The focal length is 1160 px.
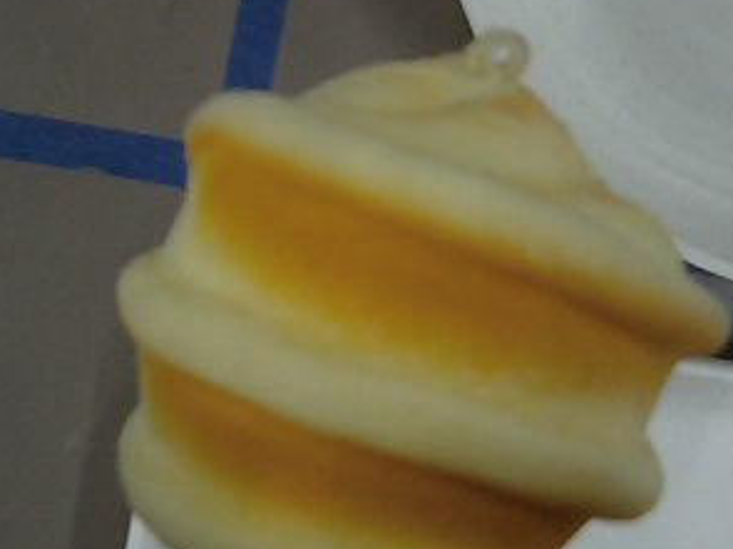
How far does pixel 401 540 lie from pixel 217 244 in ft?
0.102

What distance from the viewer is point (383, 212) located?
0.101 meters

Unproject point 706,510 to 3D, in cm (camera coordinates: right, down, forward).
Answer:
(7.9, 5.5, 28.8)

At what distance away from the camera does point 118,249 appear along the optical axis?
0.792ft

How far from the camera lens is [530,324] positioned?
0.342 feet

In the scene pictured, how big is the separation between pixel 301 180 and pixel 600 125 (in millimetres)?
149

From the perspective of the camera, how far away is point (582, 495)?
0.354ft

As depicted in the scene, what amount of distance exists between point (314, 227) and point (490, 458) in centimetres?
2.5

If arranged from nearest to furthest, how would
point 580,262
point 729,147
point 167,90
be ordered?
point 580,262 → point 167,90 → point 729,147

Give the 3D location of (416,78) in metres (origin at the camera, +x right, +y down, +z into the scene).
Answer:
(0.005, -0.020, 0.115)

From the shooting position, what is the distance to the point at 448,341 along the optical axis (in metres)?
0.103

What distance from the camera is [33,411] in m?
0.250

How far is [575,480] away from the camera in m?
0.107

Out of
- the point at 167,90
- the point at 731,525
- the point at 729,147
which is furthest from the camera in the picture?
the point at 731,525

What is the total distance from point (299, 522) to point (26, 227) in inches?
5.91

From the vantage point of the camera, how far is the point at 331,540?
10.5 centimetres

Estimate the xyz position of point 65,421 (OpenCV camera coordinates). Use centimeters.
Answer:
(-6.6, 3.2, 25.2)

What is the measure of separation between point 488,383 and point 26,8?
0.155m

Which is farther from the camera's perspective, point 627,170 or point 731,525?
point 731,525

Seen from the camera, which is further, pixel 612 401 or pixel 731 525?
pixel 731 525

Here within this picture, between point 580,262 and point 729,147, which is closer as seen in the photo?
point 580,262

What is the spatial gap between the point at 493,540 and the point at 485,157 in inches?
1.35

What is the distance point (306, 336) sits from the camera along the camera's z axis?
103 millimetres
